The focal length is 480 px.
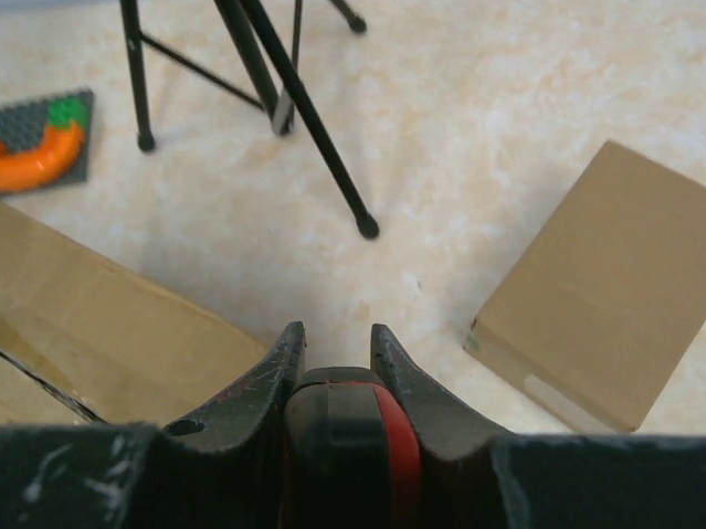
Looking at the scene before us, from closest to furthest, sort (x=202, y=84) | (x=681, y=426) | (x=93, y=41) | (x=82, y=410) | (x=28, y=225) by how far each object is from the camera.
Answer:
(x=82, y=410) < (x=28, y=225) < (x=681, y=426) < (x=202, y=84) < (x=93, y=41)

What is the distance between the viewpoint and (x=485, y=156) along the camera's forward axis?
0.47 m

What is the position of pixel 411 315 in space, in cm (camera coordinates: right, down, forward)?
(5.2, 4.5, 42.8)

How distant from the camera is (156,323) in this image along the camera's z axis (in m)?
0.26

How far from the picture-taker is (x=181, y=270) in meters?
0.47

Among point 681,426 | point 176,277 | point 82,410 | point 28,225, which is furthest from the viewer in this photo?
point 176,277

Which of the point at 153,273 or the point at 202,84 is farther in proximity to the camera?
the point at 202,84

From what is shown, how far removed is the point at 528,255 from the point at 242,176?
0.31 m

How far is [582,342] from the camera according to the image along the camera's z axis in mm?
306

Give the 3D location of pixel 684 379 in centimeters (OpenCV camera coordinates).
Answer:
(26.7, 9.3, 37.9)

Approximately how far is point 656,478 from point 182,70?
2.068 feet

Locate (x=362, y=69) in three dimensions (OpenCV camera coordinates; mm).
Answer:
(11, -219, 534)

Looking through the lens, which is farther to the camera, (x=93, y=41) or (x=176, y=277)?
(x=93, y=41)

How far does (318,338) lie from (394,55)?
12.89 inches

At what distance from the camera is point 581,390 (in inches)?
11.71

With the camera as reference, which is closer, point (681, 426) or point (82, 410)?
point (82, 410)

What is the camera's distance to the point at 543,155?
0.47m

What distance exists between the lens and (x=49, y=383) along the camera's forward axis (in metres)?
0.26

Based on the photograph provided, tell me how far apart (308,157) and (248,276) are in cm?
14.1

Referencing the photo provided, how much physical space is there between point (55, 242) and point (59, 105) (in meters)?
0.34

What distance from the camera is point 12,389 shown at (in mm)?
256

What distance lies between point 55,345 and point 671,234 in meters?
0.39

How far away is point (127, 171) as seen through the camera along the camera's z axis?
1.729 ft
